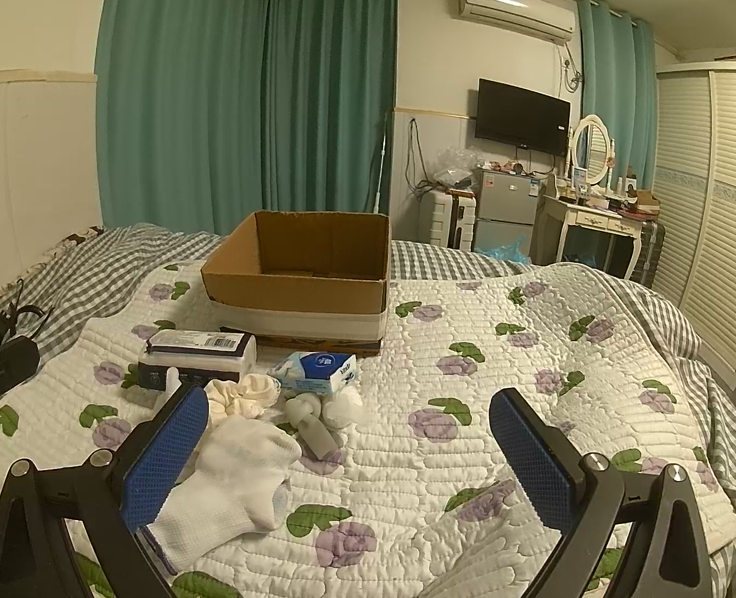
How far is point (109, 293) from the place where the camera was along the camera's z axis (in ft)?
1.422

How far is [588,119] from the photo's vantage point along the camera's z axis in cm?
182.7

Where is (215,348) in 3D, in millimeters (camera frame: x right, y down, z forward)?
(-147, 49, 302)

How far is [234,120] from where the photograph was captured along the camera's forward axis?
165.0cm

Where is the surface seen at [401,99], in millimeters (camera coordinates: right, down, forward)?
(241, -1349, 2000)

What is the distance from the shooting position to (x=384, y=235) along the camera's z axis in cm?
51.5

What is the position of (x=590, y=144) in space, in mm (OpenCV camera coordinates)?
(1675, -1122, 1911)

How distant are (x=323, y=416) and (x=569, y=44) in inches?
114.92

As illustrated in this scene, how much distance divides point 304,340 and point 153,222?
1110mm

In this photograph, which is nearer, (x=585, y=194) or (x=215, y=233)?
(x=215, y=233)

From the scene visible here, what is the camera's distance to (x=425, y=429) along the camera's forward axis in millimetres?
297

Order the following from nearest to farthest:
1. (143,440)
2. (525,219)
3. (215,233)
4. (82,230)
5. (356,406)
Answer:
(143,440) → (356,406) → (82,230) → (215,233) → (525,219)

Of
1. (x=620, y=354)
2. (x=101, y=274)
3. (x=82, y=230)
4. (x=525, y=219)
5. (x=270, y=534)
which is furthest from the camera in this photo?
(x=525, y=219)

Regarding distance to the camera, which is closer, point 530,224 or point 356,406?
point 356,406

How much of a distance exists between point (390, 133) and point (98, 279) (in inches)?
82.24

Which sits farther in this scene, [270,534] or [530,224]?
[530,224]

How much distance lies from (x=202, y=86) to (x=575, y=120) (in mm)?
2444

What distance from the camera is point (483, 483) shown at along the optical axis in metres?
0.249

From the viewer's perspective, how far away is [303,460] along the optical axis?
256 millimetres

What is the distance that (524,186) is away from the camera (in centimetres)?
182.8

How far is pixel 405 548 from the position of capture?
0.191 metres

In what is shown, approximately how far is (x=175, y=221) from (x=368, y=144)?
144.5 cm

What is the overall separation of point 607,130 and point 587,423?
8.721ft
